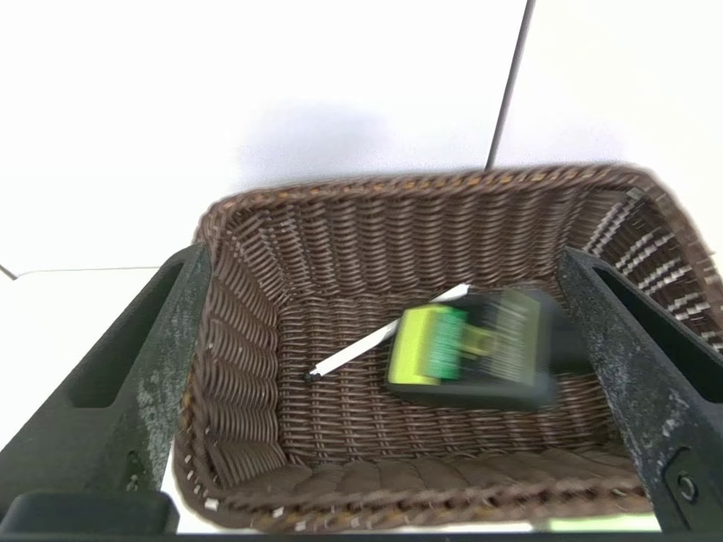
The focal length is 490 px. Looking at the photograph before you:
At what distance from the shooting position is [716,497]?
72 mm

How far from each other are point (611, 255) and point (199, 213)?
29.2 centimetres

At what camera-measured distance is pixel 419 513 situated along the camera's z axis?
0.217 m

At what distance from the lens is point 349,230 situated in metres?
0.338

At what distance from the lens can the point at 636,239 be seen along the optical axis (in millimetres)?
318

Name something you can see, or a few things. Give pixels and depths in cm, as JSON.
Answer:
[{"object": "white pen", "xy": [361, 346], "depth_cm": 35.0}, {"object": "black pump bottle", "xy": [474, 350], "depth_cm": 31.3}]

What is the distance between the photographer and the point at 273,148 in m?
0.303

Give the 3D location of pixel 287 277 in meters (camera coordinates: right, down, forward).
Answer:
(-0.056, 0.005, 0.367)

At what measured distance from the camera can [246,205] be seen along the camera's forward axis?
1.016 ft

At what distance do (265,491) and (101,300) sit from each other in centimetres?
26.4

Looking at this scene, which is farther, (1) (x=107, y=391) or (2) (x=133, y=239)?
(2) (x=133, y=239)

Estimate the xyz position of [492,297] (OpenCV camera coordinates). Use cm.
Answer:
(9.1, 1.9, 34.2)

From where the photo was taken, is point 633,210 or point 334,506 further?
point 633,210

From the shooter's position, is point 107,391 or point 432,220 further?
point 432,220

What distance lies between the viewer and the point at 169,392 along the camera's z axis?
0.295ft

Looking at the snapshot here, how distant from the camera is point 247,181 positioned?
1.073 feet

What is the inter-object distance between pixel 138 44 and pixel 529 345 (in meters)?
0.283

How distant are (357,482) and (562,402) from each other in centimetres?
16.3
